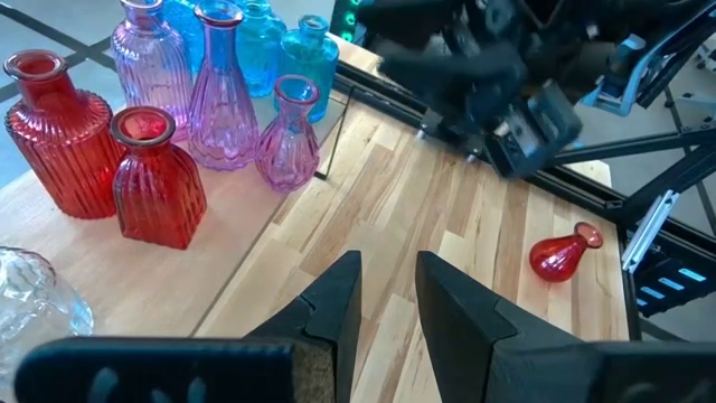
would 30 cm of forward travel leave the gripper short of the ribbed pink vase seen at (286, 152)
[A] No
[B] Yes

A

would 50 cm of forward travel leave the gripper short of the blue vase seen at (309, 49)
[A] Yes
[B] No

B

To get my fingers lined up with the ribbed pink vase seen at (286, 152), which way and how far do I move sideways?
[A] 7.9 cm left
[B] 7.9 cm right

A

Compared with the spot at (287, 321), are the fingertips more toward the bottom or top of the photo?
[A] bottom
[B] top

B

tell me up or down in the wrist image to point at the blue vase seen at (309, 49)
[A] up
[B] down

A

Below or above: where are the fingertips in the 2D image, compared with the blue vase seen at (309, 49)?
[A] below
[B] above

A

